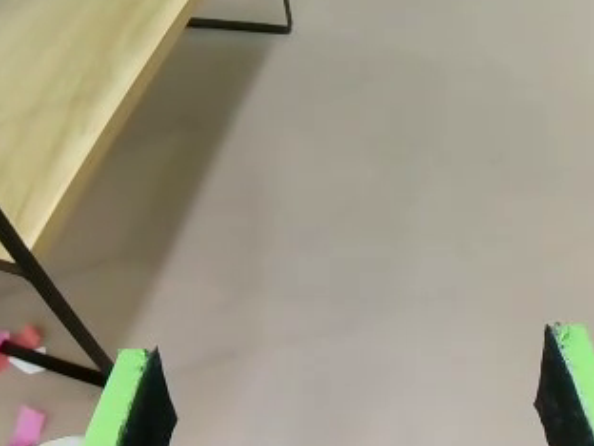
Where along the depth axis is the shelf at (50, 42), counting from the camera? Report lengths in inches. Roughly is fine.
about 18in
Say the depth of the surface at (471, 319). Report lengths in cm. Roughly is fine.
about 48cm
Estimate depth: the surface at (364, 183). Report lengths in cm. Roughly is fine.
about 56cm
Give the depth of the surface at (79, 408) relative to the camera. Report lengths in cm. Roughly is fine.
about 47cm
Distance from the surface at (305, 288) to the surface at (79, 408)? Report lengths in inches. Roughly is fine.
about 7in
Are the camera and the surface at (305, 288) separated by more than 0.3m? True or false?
true
